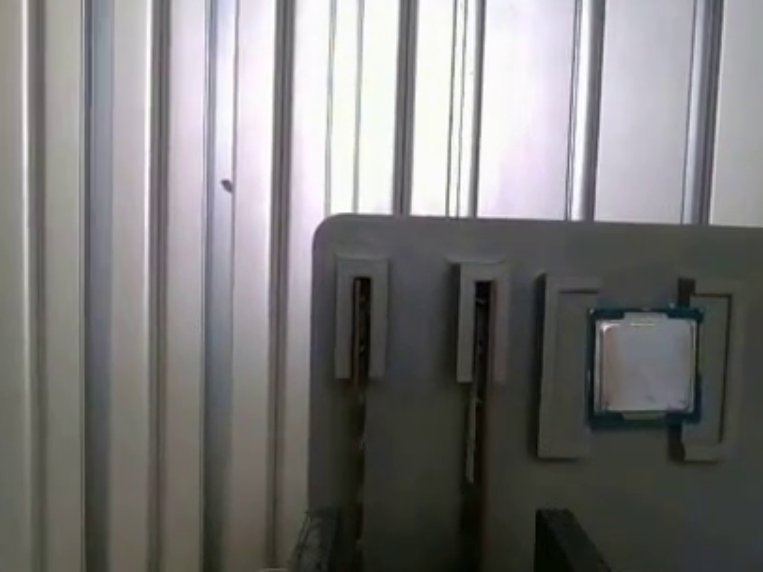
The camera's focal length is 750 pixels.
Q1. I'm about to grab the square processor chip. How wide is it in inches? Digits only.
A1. 1.3

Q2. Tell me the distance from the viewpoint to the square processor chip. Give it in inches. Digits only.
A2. 9.1

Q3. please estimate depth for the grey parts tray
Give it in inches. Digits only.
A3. 9.4

